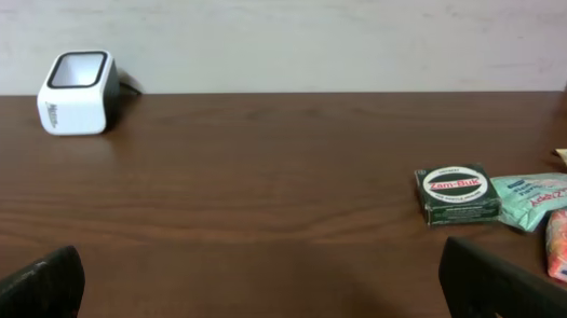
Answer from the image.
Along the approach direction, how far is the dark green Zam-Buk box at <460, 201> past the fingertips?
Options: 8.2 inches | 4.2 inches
8.2 inches
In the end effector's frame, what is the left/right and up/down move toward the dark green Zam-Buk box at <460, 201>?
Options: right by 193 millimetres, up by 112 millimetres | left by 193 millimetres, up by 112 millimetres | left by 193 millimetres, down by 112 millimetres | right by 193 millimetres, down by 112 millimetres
right by 193 millimetres, down by 112 millimetres
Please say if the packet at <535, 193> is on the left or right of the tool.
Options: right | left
right
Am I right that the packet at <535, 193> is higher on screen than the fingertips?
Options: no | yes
yes
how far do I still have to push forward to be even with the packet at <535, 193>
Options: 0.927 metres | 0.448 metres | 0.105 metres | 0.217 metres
0.217 metres
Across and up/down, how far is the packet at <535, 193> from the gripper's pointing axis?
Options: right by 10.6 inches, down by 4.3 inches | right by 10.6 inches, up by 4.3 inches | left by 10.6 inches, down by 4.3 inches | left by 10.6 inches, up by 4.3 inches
right by 10.6 inches, down by 4.3 inches
